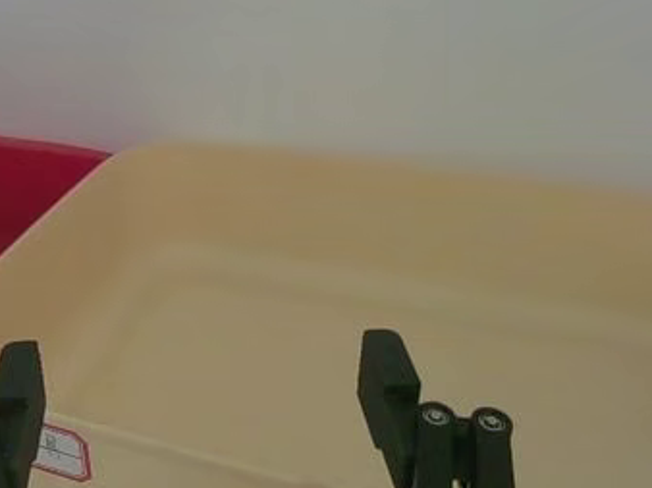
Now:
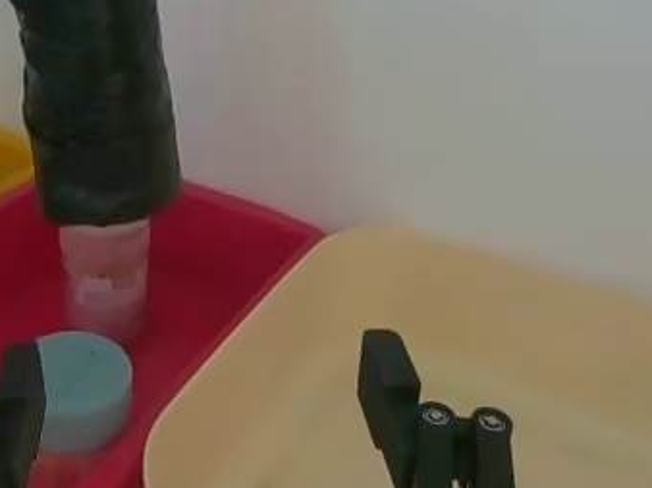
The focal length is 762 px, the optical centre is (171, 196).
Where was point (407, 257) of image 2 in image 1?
[189, 165]
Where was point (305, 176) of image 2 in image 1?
[90, 109]
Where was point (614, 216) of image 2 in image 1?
[346, 94]
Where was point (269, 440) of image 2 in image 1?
[82, 341]
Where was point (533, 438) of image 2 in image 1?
[316, 301]
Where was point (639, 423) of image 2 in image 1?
[400, 272]
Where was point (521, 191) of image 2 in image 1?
[271, 87]
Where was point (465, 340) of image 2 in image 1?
[251, 231]
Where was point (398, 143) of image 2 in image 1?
[163, 62]
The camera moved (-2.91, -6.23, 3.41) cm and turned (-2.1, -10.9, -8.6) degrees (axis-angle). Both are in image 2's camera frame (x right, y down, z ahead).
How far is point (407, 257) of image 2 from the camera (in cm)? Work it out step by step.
Same point in image 1: (189, 165)
Lens distortion: small
Corrected for the turn = (189, 165) rotated by (2.1, 10.9, 8.6) degrees = (343, 150)
Parallax in y = 150 - 257 = -107 px
Pixels from centre = 150 - 196 = -46 px
Depth = (focal length · move down - pixels from centre · move ahead) / parallax = (762 · (-6.23) - (-46) · 3.41) / (-107) = (-4747.26 - (-156.86)) / (-107) = -4590.4 / (-107) = 42.9 cm
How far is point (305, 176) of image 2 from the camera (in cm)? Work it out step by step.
Same point in image 1: (90, 109)
Lens distortion: small
Corrected for the turn = (90, 109) rotated by (2.1, 10.9, 8.6) degrees = (251, 80)
Parallax in y = 80 - 176 = -96 px
Pixels from centre = 80 - 196 = -116 px
Depth = (focal length · move down - pixels from centre · move ahead) / parallax = (762 · (-6.23) - (-116) · 3.41) / (-96) = (-4747.26 - (-395.56)) / (-96) = -4351.7 / (-96) = 45.3 cm
